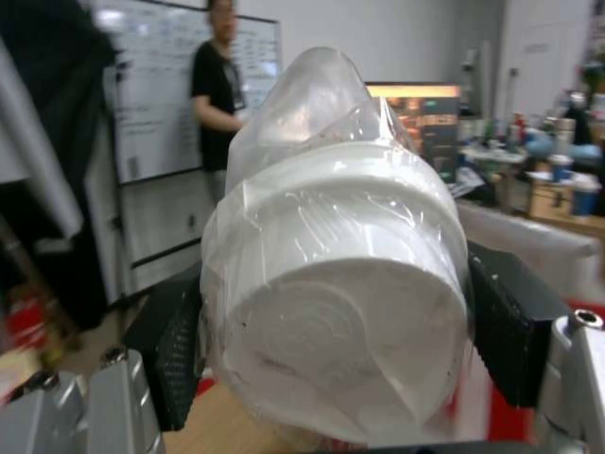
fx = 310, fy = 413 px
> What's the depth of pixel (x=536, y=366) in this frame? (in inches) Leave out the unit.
3.3
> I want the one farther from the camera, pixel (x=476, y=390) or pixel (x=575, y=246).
pixel (x=575, y=246)
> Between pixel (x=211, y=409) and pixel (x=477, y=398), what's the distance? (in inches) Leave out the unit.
18.8
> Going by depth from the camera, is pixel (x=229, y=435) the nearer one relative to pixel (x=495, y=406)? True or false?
false
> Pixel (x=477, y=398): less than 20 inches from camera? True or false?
true
